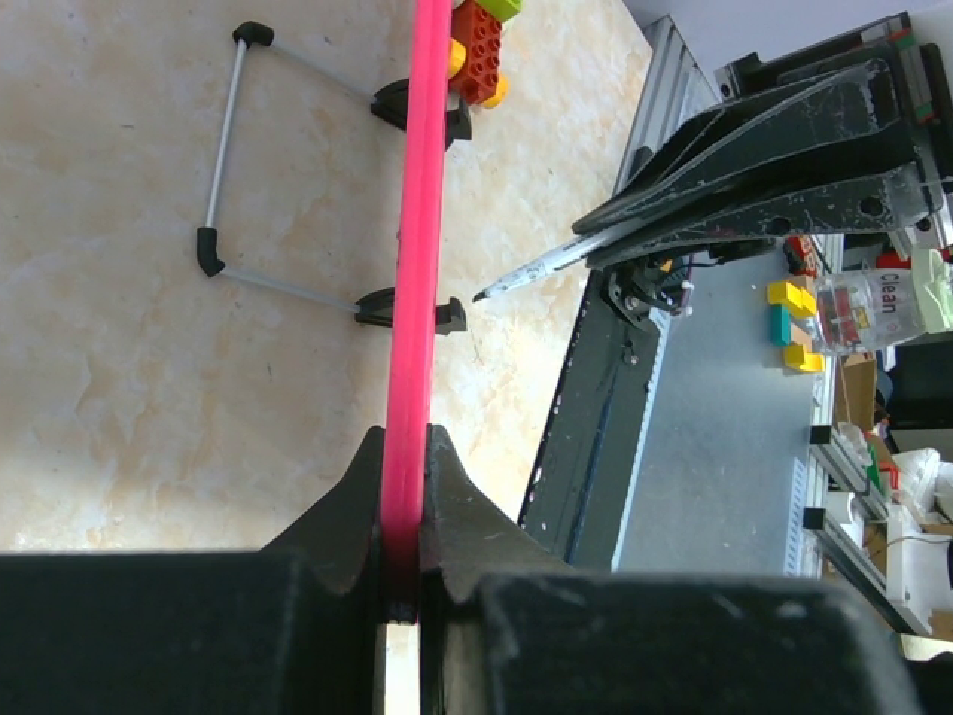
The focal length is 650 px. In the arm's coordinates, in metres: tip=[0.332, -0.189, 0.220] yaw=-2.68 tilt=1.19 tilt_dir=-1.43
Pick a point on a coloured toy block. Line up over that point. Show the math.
Coloured toy block: pixel (484, 85)
Spot straight below the gripper: (144, 467)
Offset right in the image ~ 0.212 m
Offset up in the image ~ 0.283 m
Image right, in the arm's axes = (cos(yaw), sin(yaw)) = (cos(-2.68), sin(-2.68)) = (-0.895, -0.445)
Image up, in the arm's axes = (-sin(yaw), cos(yaw)) = (0.445, -0.895)
Move = offset right * image right + offset up * image up = 0.212 * (-0.895, -0.445) + 0.283 * (0.445, -0.895) = (-0.064, -0.348) m
New position = tip + move = (0.332, -0.189) + (-0.064, -0.348) = (0.268, -0.537) m
Distance to move = sqrt((-0.064)**2 + (-0.348)**2) = 0.354 m
Lined up already (within 0.02 m)? 0.354 >= 0.02, so no
